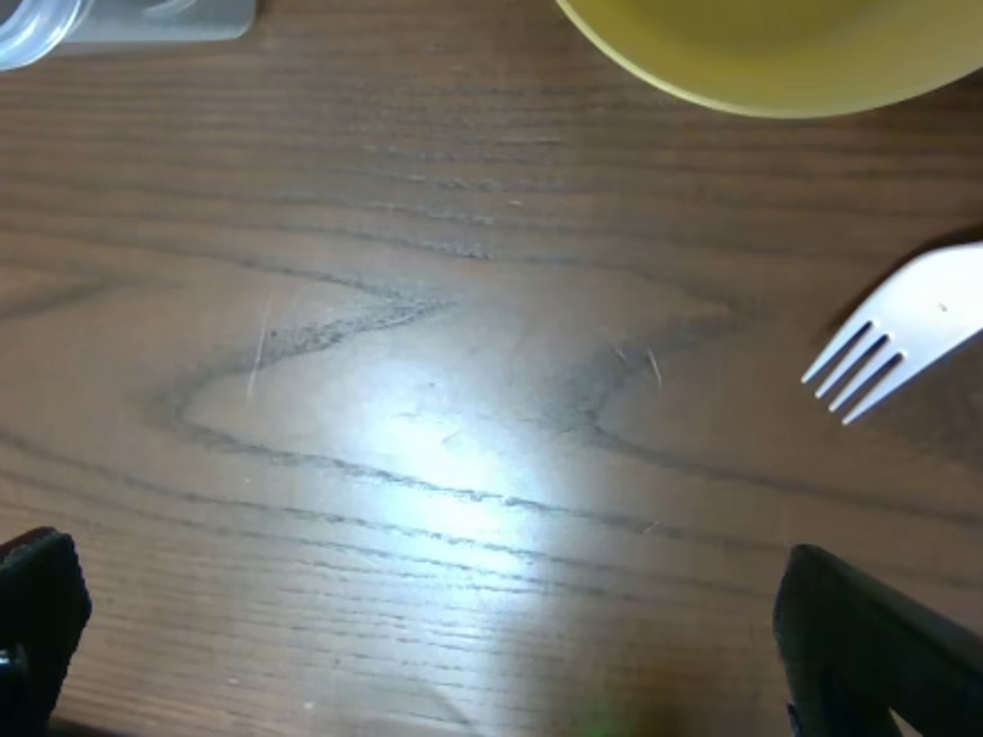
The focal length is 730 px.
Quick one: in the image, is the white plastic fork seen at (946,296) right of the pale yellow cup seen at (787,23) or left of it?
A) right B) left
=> A)
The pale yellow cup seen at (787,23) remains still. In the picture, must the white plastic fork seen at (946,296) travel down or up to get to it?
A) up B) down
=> A)
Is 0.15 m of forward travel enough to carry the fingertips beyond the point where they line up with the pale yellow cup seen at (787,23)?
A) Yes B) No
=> A)
